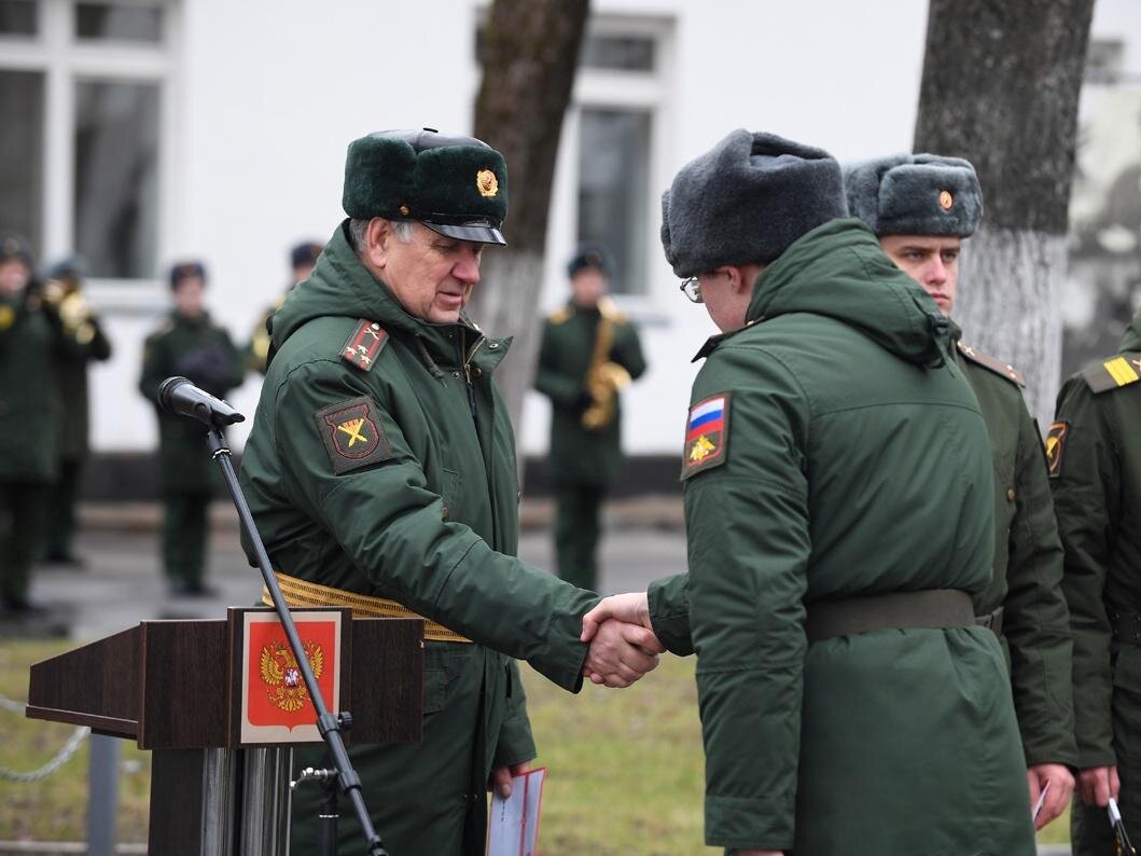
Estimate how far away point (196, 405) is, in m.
7.43
